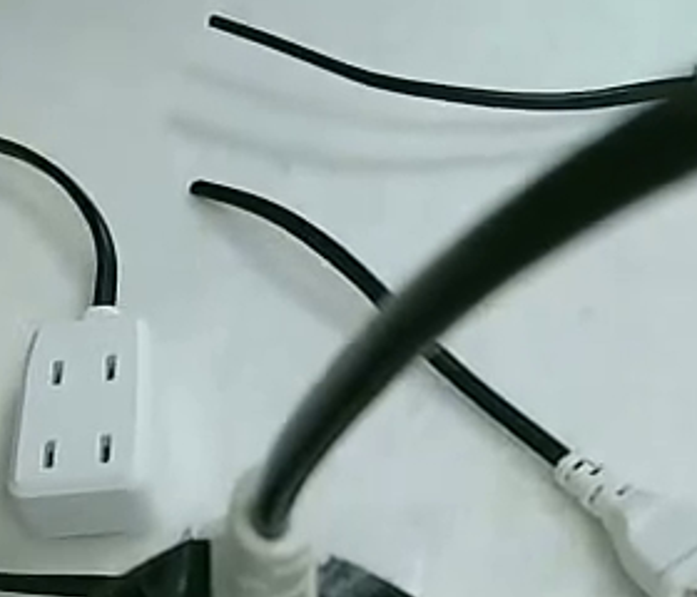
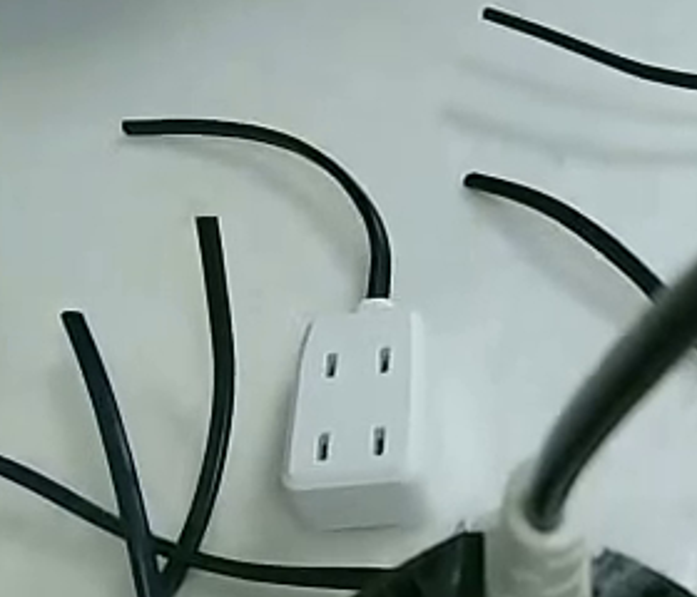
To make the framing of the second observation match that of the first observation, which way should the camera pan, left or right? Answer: Right.
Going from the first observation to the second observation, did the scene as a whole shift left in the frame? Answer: No.
